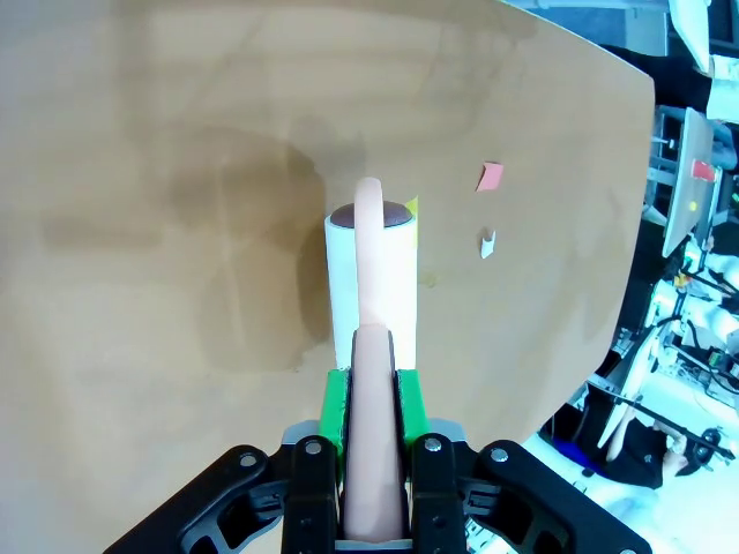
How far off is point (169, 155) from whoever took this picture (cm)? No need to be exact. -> ~17 cm.
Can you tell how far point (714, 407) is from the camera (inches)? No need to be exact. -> ~118 in.
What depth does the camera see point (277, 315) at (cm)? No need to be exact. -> ~24 cm.
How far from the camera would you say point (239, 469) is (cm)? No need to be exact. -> ~10 cm.
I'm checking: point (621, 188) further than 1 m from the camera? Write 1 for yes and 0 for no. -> 0
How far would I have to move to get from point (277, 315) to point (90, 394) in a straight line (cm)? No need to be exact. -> ~12 cm.
